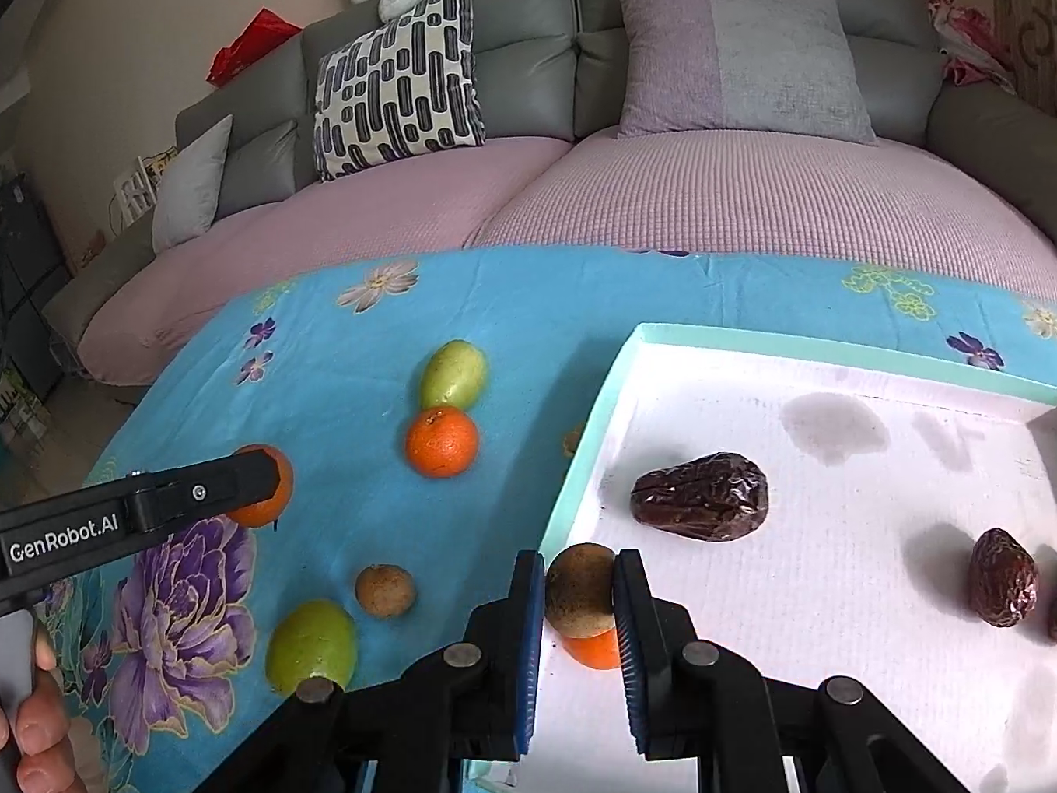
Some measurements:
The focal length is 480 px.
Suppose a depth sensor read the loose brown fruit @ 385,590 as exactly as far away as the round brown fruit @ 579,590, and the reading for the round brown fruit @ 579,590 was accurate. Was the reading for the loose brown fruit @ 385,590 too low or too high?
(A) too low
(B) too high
(A)

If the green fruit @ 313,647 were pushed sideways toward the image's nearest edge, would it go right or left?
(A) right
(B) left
(B)

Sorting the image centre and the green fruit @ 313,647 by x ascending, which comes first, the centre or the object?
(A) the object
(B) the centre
(A)

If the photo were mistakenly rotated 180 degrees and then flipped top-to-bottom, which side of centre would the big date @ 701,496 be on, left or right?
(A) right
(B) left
(B)

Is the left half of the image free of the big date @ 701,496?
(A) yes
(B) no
(A)

